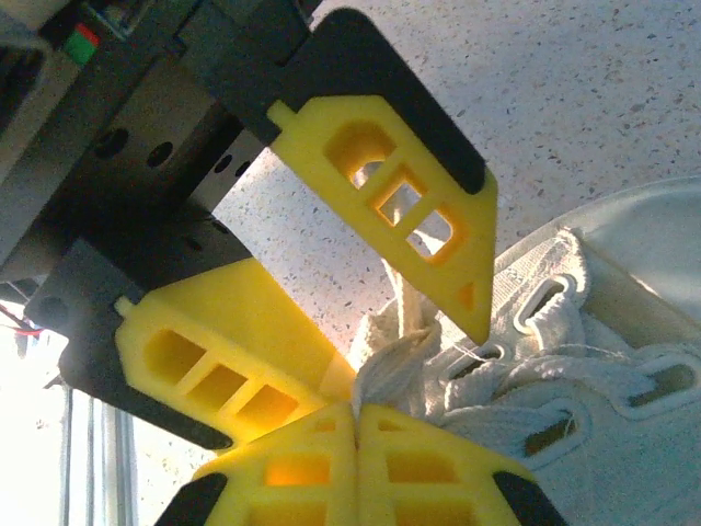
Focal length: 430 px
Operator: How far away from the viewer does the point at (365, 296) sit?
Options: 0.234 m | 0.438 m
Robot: 0.234 m
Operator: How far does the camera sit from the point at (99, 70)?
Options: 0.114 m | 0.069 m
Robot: 0.069 m
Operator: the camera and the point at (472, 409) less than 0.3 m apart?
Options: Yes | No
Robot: Yes
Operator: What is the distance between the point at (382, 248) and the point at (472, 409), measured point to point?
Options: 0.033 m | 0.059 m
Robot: 0.059 m
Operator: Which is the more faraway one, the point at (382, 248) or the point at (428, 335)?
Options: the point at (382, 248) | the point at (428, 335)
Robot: the point at (428, 335)
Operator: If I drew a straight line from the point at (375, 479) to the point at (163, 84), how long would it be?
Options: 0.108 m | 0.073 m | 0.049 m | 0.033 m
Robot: 0.073 m
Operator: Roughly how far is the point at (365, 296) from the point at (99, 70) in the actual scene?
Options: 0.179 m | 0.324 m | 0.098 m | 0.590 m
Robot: 0.179 m
